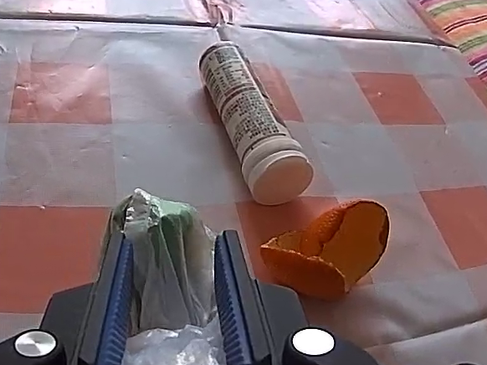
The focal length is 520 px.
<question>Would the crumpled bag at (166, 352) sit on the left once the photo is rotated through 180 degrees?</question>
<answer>no</answer>
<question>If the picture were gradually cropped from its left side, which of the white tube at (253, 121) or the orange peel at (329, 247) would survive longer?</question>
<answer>the orange peel</answer>
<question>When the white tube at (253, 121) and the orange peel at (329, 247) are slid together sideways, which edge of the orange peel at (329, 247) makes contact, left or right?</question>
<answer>left</answer>
